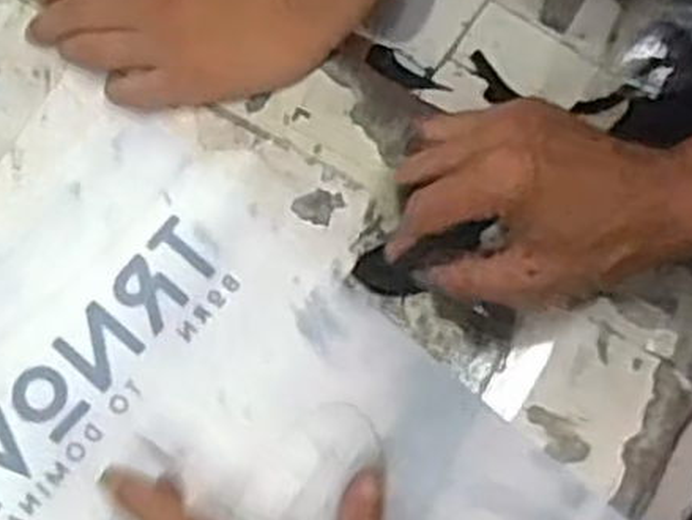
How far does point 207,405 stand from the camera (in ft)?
1.782

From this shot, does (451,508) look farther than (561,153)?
Yes

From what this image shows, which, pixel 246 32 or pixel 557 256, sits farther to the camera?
pixel 246 32

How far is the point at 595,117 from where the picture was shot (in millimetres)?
1343

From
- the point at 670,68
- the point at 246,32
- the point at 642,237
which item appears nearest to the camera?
the point at 642,237

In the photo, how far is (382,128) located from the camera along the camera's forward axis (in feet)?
1.884

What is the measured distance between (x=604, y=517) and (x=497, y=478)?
0.174 feet

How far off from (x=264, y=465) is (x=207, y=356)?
0.202 feet

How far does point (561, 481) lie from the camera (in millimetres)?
535

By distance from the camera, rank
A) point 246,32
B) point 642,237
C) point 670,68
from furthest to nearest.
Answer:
point 670,68, point 246,32, point 642,237

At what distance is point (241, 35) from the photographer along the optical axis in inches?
20.95

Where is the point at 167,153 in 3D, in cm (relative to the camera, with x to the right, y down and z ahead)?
(-9.5, -5.7, 57.0)

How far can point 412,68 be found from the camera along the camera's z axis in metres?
1.410

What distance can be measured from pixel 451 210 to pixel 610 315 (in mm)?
137

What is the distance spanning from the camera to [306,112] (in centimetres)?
57.6

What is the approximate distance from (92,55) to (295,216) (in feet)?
0.442

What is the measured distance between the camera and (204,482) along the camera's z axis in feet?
1.745

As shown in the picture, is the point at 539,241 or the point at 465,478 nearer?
the point at 539,241

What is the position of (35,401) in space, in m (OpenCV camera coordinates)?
(-0.157, 0.071, 0.537)

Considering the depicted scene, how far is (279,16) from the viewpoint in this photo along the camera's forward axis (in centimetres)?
52.6

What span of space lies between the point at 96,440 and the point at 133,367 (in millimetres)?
40

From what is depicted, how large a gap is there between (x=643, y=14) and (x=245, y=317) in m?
0.965

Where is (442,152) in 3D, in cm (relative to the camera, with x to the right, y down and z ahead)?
(4.2, -4.7, 47.6)
